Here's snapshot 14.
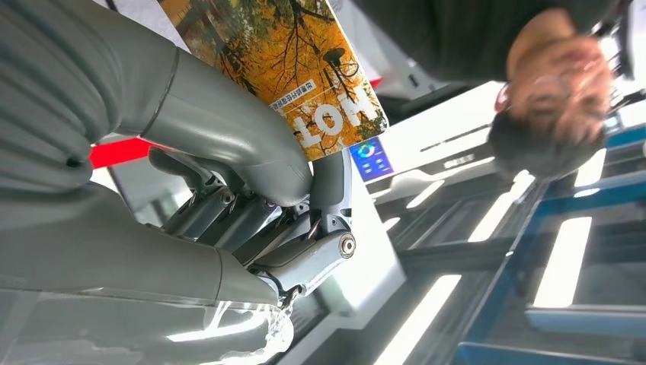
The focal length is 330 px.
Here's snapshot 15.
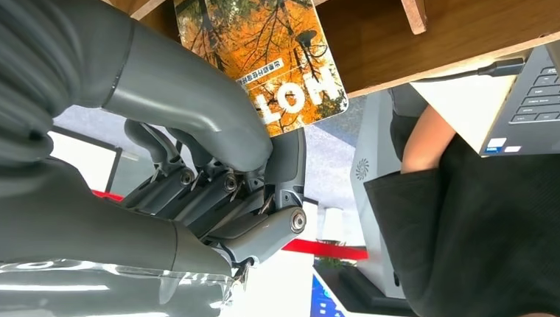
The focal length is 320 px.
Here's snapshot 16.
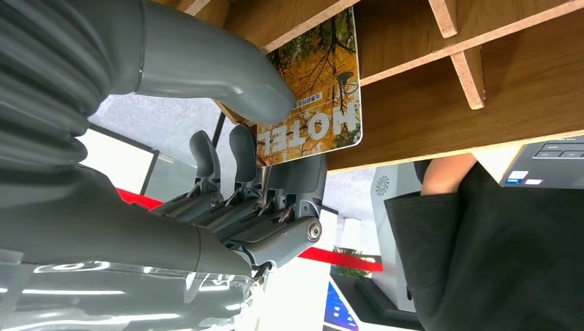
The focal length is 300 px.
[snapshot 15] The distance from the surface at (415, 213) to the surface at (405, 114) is 238 mm.
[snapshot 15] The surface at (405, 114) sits 727 mm from the camera.
